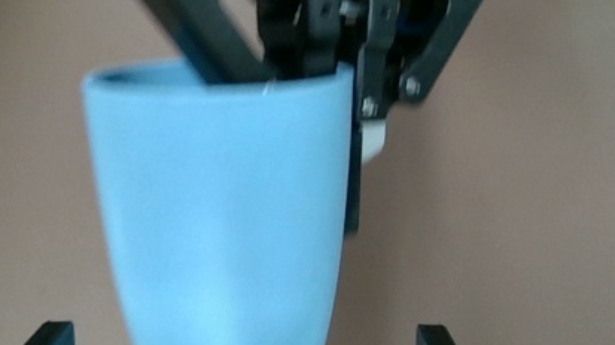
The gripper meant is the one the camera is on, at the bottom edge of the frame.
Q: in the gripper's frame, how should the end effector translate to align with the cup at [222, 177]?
left by 7 mm / up by 46 mm
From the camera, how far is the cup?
157 mm
